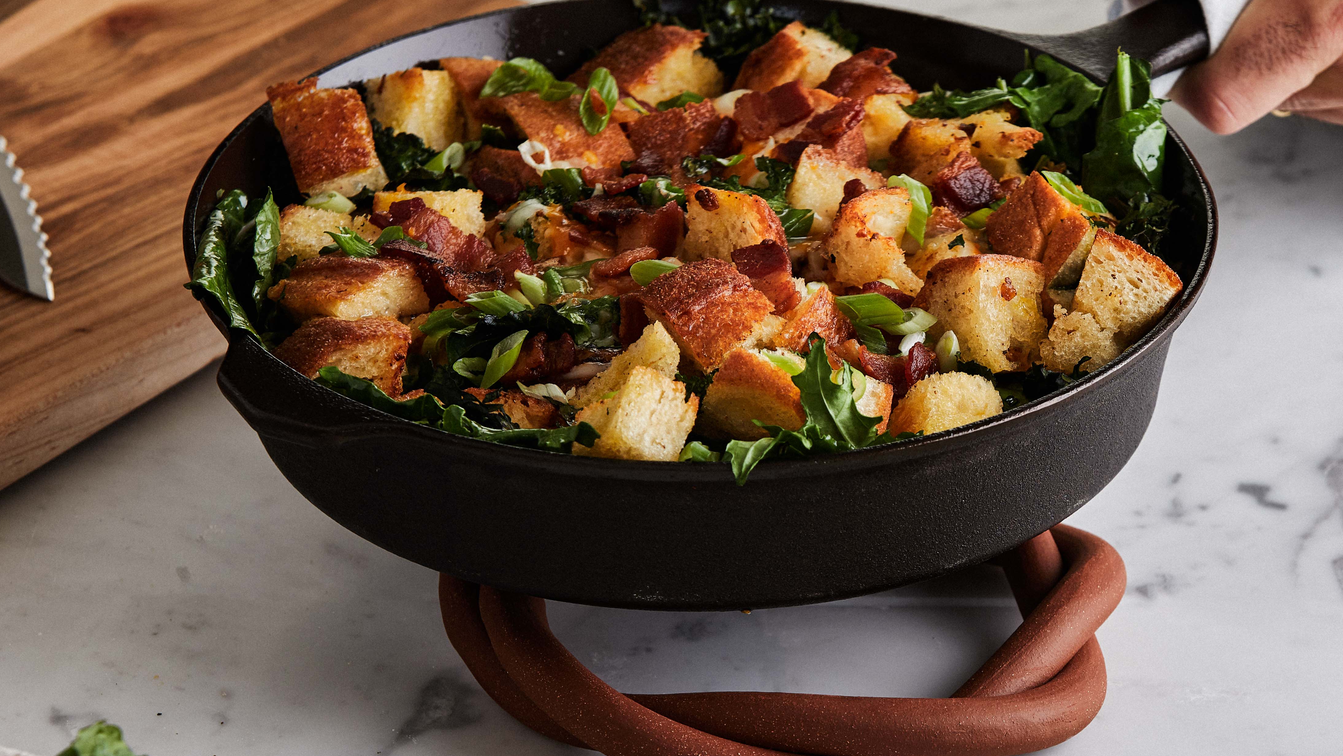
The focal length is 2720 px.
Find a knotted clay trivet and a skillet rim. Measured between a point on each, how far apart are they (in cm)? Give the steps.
Knotted clay trivet: pixel (801, 724), depth ≈ 74.0 cm
Skillet rim: pixel (643, 468), depth ≈ 68.4 cm
Offset in the image plane ≈ 7.7 cm
Depth offset = 74.0 − 68.4 = 5.6 cm
Distance = √(offset in the image plane² + depth offset²) = √(7.7² + 5.6²) = 9.5 cm
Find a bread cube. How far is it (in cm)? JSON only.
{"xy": [351, 289], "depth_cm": 77.1}
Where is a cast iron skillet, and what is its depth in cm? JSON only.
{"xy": [705, 505], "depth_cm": 69.5}
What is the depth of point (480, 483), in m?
0.701
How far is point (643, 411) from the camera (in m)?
0.714
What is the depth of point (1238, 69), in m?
0.897
